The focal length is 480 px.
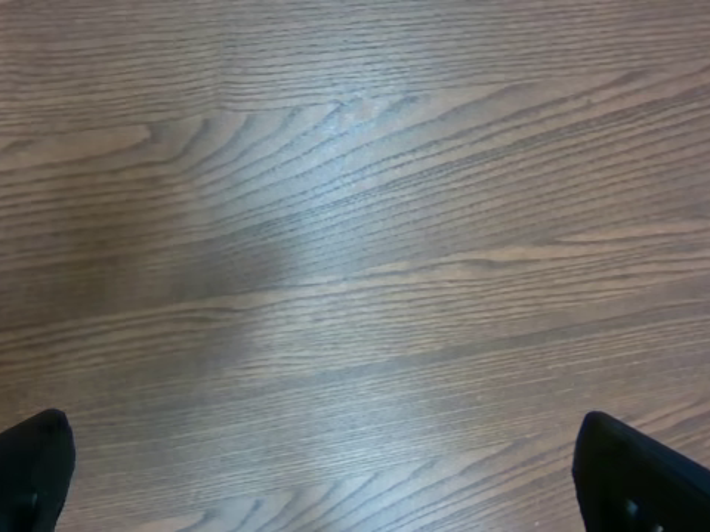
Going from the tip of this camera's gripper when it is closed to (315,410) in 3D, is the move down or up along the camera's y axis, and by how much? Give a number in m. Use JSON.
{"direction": "down", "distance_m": 0.076}

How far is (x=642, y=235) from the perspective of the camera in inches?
16.02

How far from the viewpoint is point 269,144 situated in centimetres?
32.9

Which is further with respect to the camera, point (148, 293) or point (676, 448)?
point (676, 448)

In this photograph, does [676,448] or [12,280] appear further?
[676,448]

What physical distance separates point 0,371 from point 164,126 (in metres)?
0.204

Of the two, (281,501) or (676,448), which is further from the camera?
(676,448)

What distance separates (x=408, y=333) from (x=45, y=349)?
0.262m

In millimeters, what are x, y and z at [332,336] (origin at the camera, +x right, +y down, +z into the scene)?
(-18, 53, 360)

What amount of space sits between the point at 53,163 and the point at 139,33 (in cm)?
10.2

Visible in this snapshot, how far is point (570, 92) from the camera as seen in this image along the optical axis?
14.72 inches

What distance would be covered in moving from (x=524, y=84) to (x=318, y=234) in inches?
7.42

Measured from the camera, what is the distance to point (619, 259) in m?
0.405

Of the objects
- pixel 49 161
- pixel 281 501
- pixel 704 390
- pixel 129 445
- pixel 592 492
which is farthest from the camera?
pixel 704 390

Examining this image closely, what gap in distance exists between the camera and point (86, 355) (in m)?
0.322

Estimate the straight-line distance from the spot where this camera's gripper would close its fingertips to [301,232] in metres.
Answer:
0.257

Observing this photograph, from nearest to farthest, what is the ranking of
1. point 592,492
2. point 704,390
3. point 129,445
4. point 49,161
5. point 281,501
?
point 592,492
point 49,161
point 129,445
point 281,501
point 704,390

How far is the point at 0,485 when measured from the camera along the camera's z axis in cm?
7.1

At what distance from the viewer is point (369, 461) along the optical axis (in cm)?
38.2

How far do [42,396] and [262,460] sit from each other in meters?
0.165

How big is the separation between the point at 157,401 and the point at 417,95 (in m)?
0.290

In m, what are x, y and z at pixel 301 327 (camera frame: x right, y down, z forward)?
(-0.040, 0.045, 0.353)

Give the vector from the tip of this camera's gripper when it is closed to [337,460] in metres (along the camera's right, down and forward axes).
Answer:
(-0.005, 0.119, 0.282)

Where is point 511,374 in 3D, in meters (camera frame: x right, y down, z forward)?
(0.125, 0.088, 0.399)

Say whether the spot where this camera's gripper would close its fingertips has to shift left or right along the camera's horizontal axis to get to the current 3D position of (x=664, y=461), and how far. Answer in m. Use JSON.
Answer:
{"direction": "right", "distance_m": 0.054}

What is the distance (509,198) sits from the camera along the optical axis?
1.231 ft

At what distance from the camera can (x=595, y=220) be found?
0.395 metres
